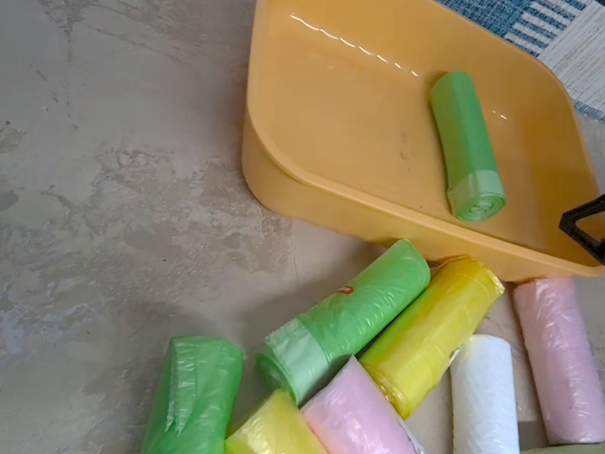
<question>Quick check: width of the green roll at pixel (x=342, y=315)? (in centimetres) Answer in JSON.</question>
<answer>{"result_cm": 3.9}</answer>
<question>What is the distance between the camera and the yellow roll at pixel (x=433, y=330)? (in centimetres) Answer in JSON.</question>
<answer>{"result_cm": 29.0}</answer>
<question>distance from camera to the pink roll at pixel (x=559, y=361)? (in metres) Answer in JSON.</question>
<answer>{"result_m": 0.352}</answer>
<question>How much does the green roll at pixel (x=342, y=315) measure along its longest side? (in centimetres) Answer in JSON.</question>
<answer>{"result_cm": 14.3}</answer>
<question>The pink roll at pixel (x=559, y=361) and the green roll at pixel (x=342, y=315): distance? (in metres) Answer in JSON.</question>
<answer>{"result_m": 0.210}</answer>
